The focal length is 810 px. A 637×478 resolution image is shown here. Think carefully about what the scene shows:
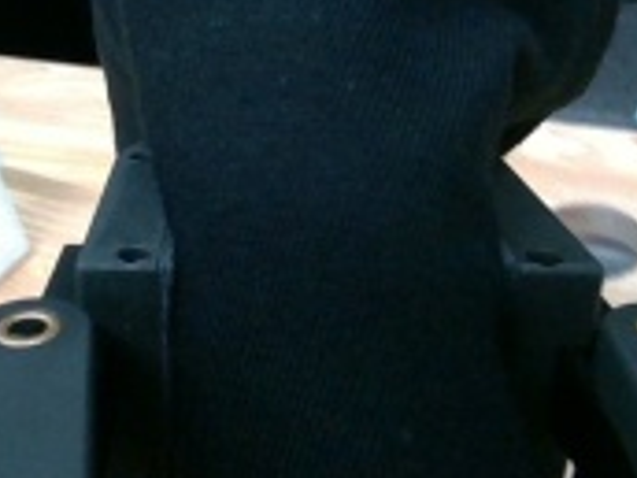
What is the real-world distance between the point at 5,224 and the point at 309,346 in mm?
368

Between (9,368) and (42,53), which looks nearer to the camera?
(9,368)

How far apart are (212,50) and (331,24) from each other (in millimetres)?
11

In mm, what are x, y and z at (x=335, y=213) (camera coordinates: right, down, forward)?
(1, -2, 71)

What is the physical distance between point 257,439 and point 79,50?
1714mm

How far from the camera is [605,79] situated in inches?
66.85

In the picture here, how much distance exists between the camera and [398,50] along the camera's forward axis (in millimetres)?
72

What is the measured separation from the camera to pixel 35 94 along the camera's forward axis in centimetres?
58.1

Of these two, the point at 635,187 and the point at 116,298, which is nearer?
the point at 116,298

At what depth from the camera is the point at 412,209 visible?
71 mm

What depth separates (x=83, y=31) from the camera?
1650 millimetres

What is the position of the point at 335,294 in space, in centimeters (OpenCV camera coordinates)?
(0.1, 0.5, 7.0)

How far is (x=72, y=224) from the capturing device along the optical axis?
44.1 centimetres

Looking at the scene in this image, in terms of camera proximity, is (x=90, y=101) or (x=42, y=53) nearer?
(x=90, y=101)

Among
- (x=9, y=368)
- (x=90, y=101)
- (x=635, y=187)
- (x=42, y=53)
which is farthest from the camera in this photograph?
(x=42, y=53)

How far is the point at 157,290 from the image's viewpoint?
0.242 ft

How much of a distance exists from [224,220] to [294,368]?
15 millimetres

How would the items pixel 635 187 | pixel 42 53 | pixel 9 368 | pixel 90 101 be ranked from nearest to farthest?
pixel 9 368 < pixel 635 187 < pixel 90 101 < pixel 42 53

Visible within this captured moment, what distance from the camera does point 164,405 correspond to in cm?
7.5

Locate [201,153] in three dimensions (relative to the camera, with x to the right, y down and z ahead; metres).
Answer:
(-0.011, -0.008, 0.075)

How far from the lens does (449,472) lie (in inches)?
2.81
